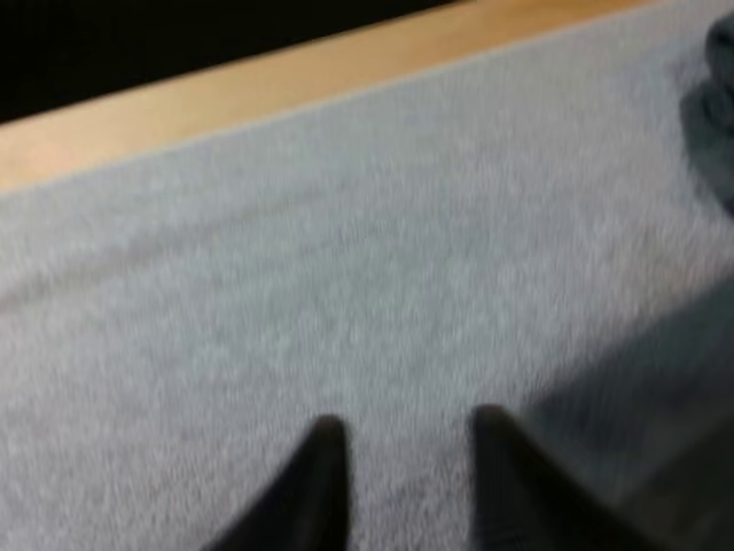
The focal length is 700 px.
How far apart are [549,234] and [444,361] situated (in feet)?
0.207

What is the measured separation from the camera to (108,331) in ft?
0.760

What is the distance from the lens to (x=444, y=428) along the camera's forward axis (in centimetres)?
21.7

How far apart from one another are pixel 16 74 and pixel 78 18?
0.037 meters

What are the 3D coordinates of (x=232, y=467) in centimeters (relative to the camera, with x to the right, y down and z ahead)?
(-4.5, 5.4, 21.0)

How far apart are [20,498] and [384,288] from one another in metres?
0.128

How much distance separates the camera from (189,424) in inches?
8.53

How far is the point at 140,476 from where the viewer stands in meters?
0.209

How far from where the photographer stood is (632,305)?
0.778 ft

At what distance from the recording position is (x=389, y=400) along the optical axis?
0.221m

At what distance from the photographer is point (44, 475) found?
0.209 m

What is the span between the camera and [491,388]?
223 millimetres

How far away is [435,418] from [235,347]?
0.226ft

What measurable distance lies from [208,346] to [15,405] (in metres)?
0.061

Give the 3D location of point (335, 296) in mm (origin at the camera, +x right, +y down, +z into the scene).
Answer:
(-16, 3, 238)

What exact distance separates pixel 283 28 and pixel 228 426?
174 millimetres

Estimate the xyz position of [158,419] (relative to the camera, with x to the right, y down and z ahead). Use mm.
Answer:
(-69, 41, 217)

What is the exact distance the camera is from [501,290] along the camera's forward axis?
239 mm
